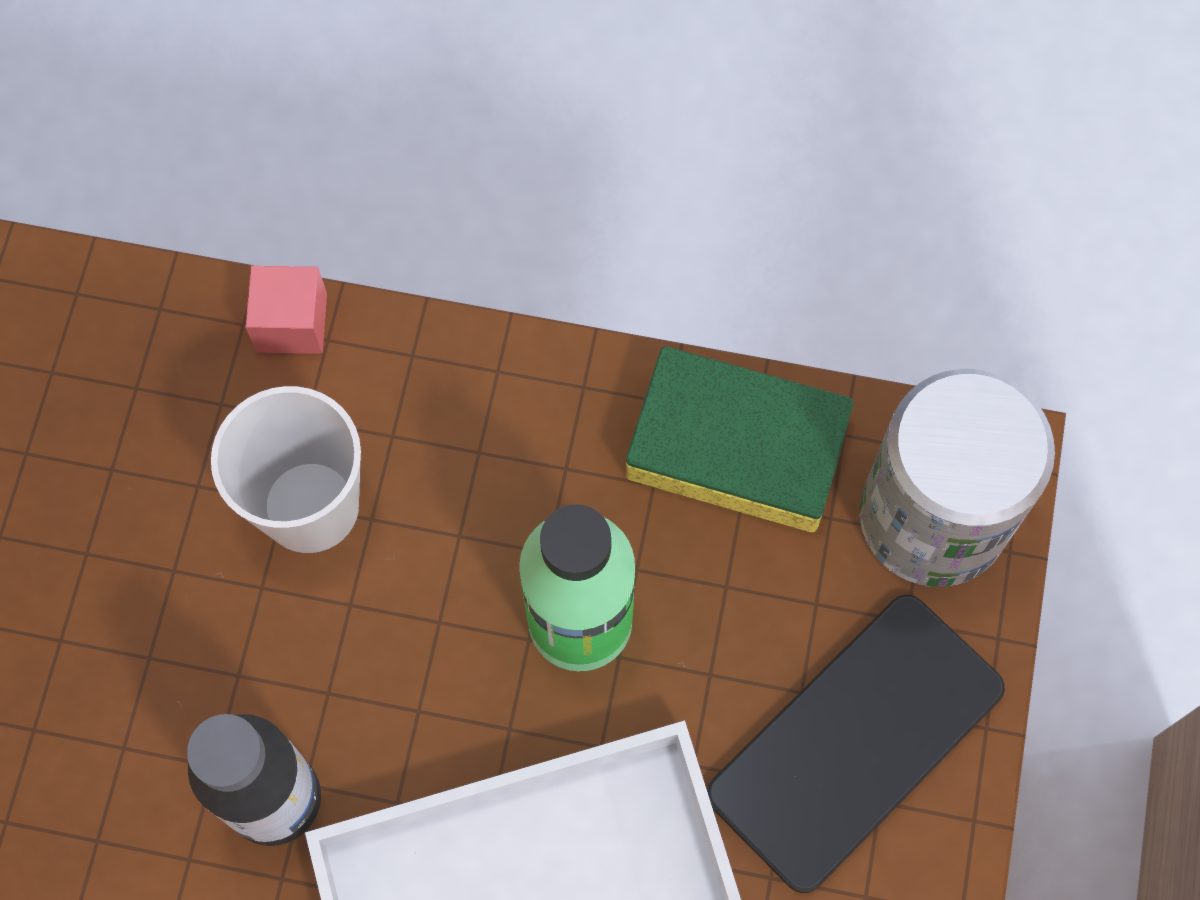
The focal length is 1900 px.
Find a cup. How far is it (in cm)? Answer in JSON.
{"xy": [290, 467], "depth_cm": 94.9}
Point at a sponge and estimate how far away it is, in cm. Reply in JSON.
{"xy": [738, 438], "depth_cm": 92.9}
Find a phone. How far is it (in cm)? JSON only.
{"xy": [855, 743], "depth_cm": 89.9}
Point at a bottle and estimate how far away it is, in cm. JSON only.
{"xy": [578, 588], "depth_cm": 81.2}
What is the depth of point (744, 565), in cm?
93.7
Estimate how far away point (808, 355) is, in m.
1.721
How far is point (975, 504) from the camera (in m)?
0.832
